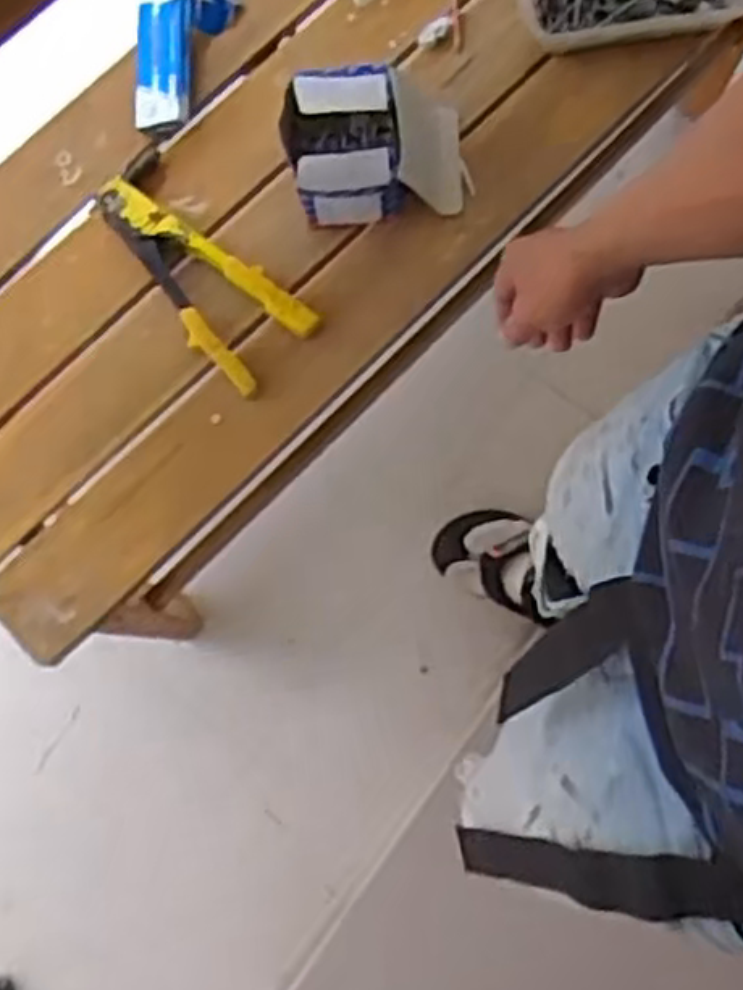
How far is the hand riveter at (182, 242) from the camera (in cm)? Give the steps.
Opposite edges: (131, 165), (305, 338)
True size ≈ 23.3 cm
Size in the image = √((305 − 131)² + (338 − 165)²) = 245 px
Focal length ≈ 1120 px
Depth = focal length × true size ÷ size in the image = 1120 × 23.3 ÷ 245 = 106.5 cm
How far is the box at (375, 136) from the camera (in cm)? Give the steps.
Opposite edges: (281, 143), (460, 143)
True size ≈ 16.7 cm
Size in the image = 460 − 281 = 179 px
Depth = focal length × true size ÷ size in the image = 1120 × 16.7 ÷ 179 = 104.5 cm
